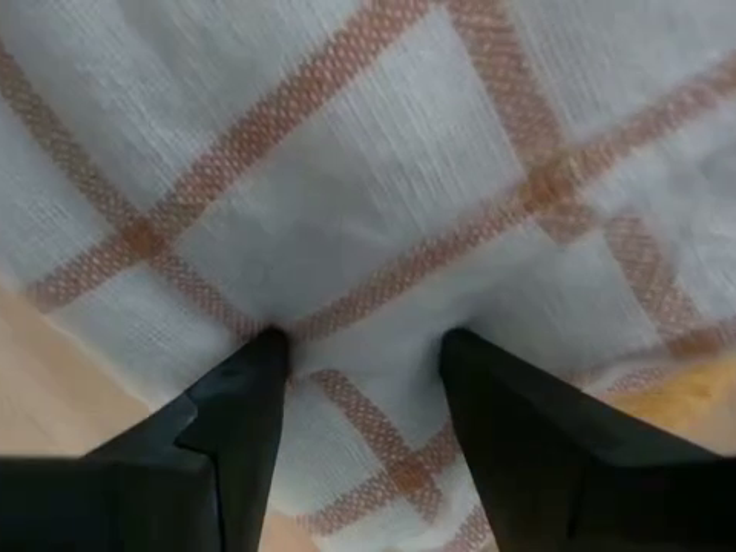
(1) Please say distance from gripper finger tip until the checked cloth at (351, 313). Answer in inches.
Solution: Close to 0.5 in.
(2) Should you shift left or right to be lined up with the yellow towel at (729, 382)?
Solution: From what I can see, right.
